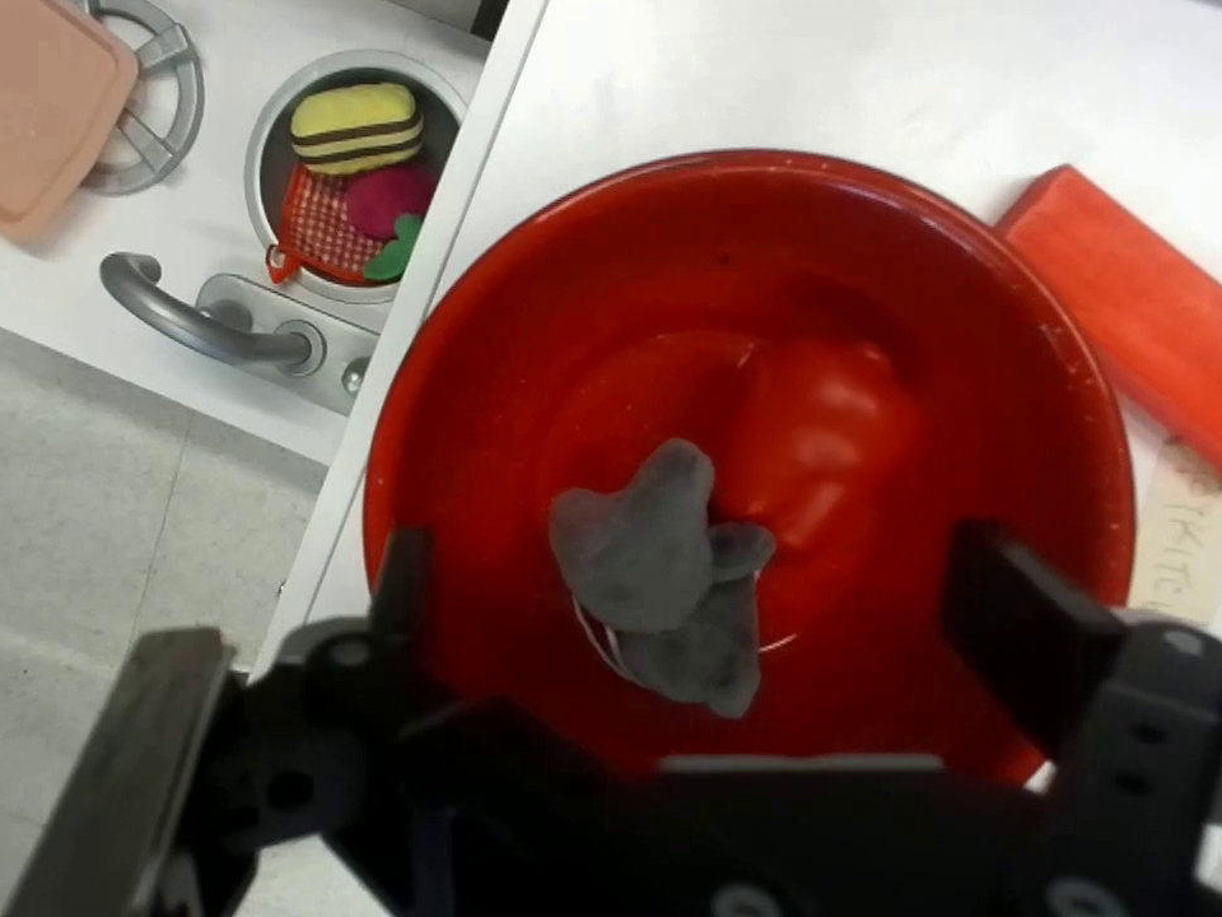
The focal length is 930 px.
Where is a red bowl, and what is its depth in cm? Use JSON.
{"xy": [488, 395], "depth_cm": 21.1}
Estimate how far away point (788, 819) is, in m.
0.088
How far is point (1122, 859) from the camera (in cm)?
7.3
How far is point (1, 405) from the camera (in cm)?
116.7
